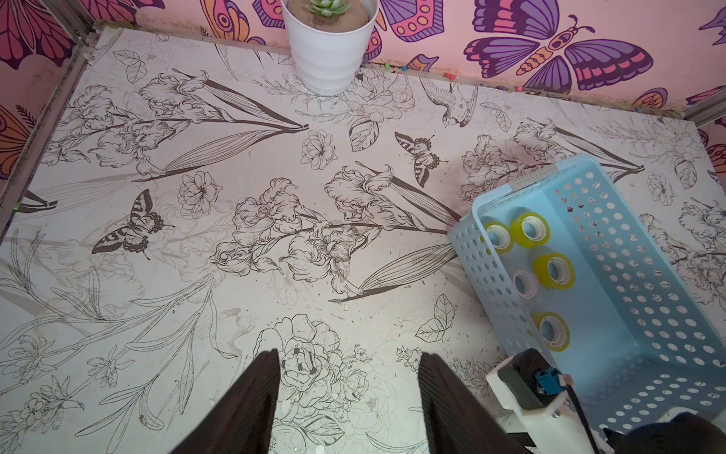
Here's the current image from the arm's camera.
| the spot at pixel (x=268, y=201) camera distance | 14.1 in |
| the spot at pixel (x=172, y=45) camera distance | 16.4 in |
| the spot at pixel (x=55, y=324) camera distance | 11.2 in |
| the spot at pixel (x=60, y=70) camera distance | 16.8 in |
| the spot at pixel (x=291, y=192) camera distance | 14.4 in |
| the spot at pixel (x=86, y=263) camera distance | 12.0 in |
